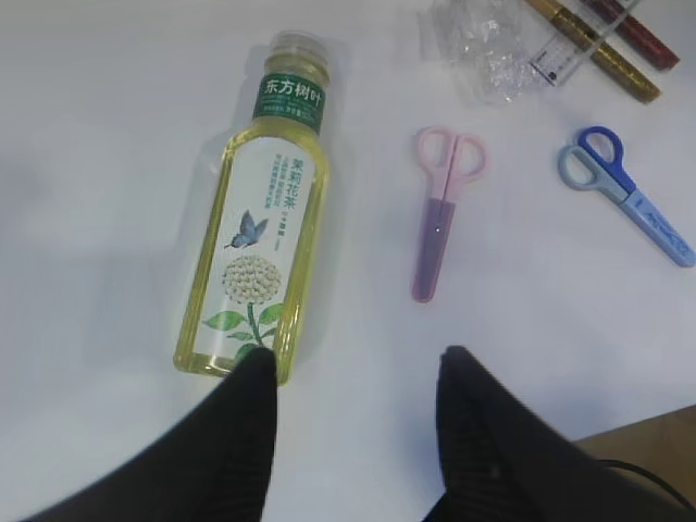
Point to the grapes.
can't see any grapes
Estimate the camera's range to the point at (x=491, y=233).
~365 mm
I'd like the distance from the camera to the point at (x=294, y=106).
~304 mm
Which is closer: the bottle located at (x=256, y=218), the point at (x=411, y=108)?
the bottle located at (x=256, y=218)
